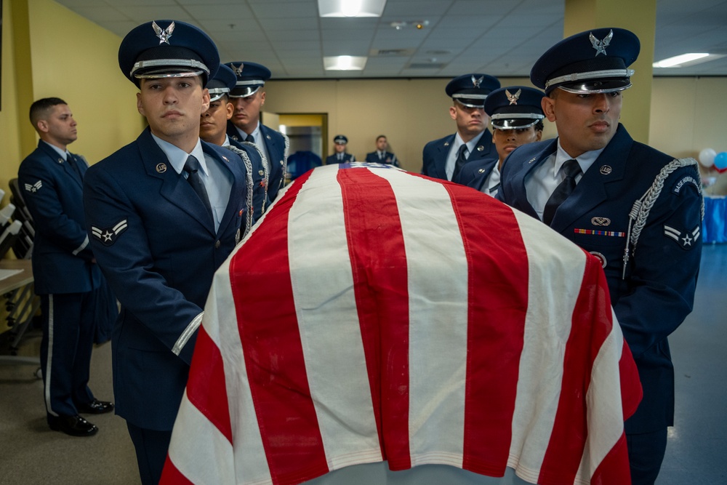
Q1. Estimate how far from the lens the blue service cap with emblem at pixel <588, 62> is. Answer in metres.
A1. 1.89

Q2. Estimate how far from the lens the dress blue uniform jacket at pixel <650, 259> is. Answer in metres.
A2. 1.74

Q3. Estimate how far from the lens the honor guard airman at pixel <64, 269> is. Answer in metres.
A3. 3.23

Q4. Estimate how far from the lens the blue uniform trousers at pixel <67, 350> is. Answer in metres.
A4. 3.23

Q5. Estimate how far from the lens the black dress shoe at pixel <72, 425> is. Answer in metres.
A5. 3.18

Q6. The dress blue uniform jacket at pixel <650, 259> and the blue service cap with emblem at pixel <588, 62>: which is the larger item?
A6. dress blue uniform jacket

Q7. What is the longest dimension of the honor guard airman at pixel <64, 269>? Answer in metres.
A7. 1.65

